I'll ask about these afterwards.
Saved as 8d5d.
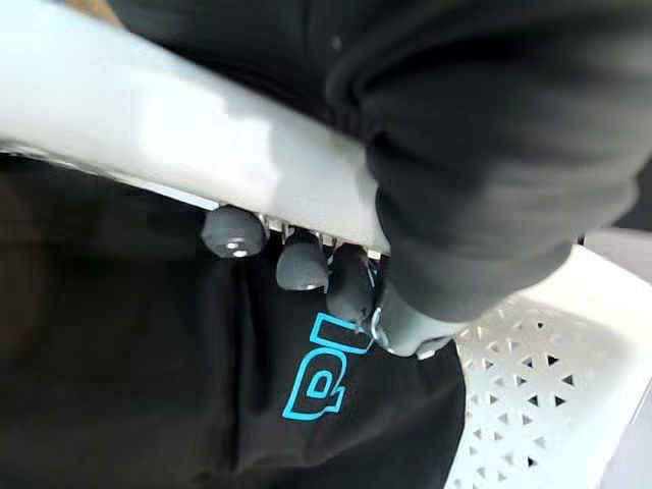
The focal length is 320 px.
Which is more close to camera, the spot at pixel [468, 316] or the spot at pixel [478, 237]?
spot at pixel [478, 237]
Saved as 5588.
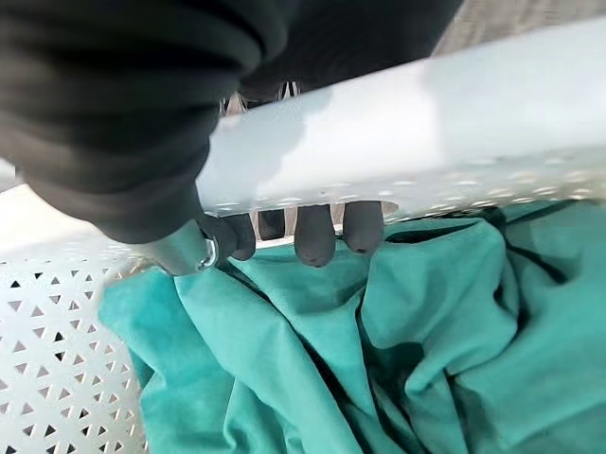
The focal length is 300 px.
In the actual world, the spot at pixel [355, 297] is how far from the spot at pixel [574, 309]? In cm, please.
8.4
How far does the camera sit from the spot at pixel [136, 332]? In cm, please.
15.5
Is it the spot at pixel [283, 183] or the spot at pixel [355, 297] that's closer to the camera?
spot at pixel [283, 183]
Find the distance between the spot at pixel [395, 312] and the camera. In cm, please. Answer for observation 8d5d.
9.1
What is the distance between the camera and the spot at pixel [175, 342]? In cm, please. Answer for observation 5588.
16.1
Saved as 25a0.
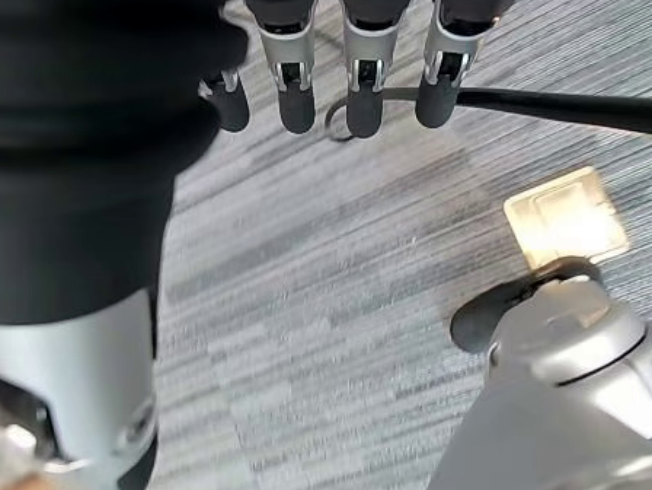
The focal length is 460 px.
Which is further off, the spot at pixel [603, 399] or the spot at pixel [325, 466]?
spot at pixel [325, 466]
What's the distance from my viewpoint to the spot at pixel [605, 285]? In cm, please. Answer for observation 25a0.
53.3
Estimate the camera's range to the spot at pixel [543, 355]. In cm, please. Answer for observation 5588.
12.0
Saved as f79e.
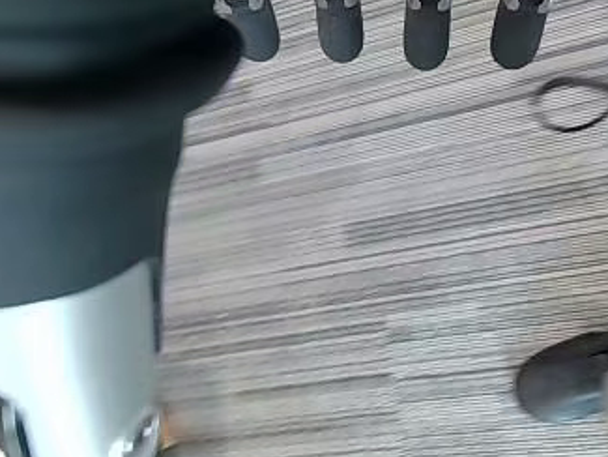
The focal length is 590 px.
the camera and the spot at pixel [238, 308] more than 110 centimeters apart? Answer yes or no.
No.
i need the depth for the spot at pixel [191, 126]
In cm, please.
70.9
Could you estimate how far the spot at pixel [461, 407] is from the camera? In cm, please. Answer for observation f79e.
57.7
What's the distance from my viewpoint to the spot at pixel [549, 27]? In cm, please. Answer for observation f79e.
56.3
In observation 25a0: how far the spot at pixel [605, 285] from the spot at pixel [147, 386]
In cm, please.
58.0
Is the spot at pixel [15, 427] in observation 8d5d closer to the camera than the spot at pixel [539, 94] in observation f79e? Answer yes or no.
Yes.
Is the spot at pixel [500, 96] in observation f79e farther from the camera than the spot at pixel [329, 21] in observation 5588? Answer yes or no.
Yes.
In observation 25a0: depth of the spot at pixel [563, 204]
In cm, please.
53.3
